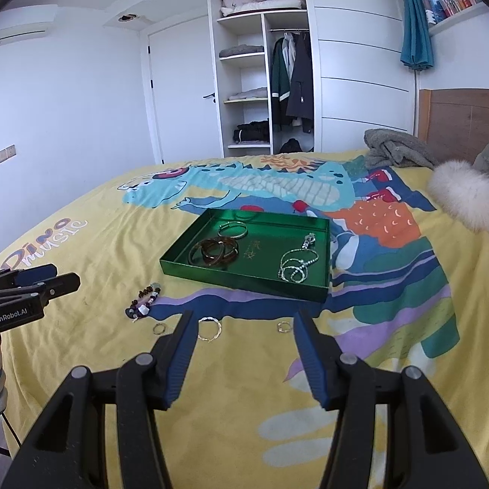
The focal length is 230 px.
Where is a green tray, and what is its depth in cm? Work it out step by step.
Pixel: (273, 235)
Edge pixels: (178, 237), (329, 261)
Size in pixels = sqrt((329 - 178)^2 + (261 - 237)^2) = 153 px
True size: about 31.1 cm
Depth = focal length * true size / size in pixels = 230 * 31.1 / 153 = 46.8 cm
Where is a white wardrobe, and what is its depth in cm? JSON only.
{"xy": [363, 84], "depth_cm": 107.7}
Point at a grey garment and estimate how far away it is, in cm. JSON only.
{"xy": [392, 148], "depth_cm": 65.5}
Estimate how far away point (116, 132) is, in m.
1.852
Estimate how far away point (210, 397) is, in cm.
23.7
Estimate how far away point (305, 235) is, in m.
0.498
